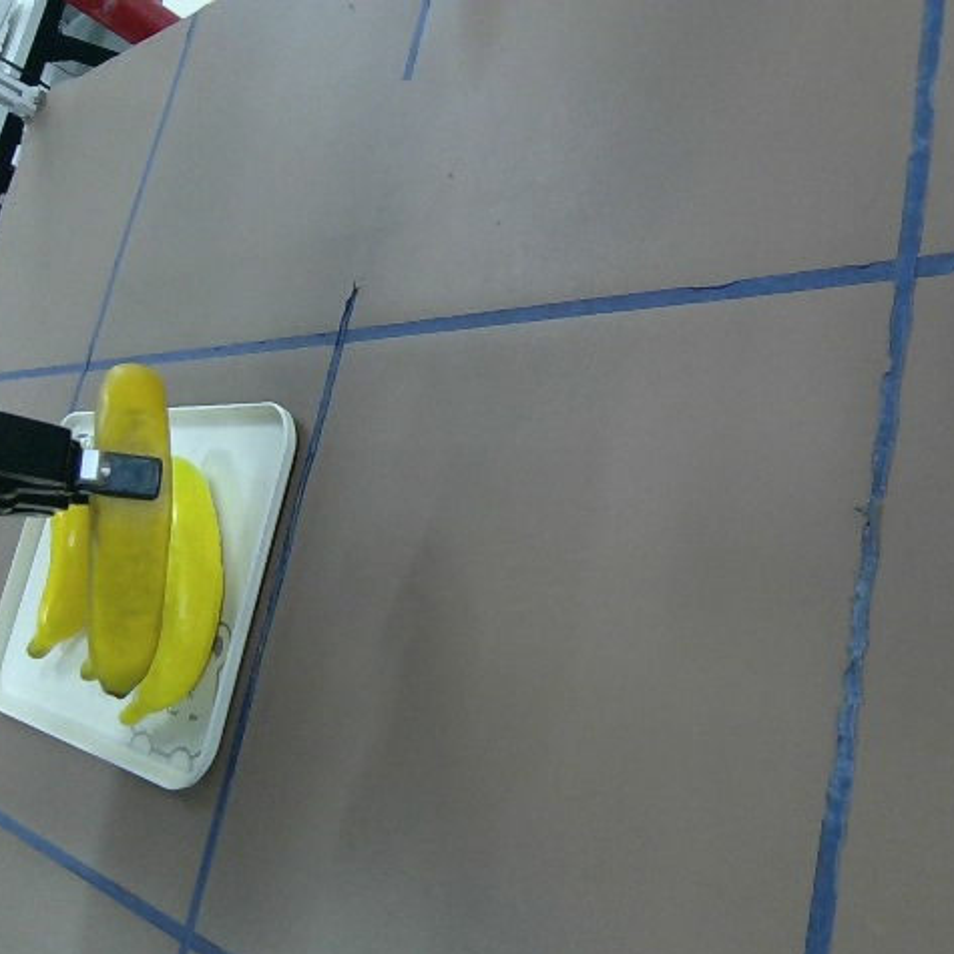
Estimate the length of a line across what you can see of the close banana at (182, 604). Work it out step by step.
True size ≈ 16.3 cm
Opposite edges: (161, 708), (208, 482)
Apparent size = √((208 − 161)² + (708 − 482)²) = 231 px
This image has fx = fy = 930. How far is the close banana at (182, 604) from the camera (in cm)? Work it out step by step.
Depth = focal length × true size ÷ apparent size = 930 × 16.3 ÷ 231 = 65.6 cm
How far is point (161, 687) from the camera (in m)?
0.619
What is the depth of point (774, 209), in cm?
45.8
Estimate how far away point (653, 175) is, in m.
0.514
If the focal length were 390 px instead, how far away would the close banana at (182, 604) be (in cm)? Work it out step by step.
Depth = focal length × true size ÷ apparent size = 390 × 16.3 ÷ 231 = 27.5 cm
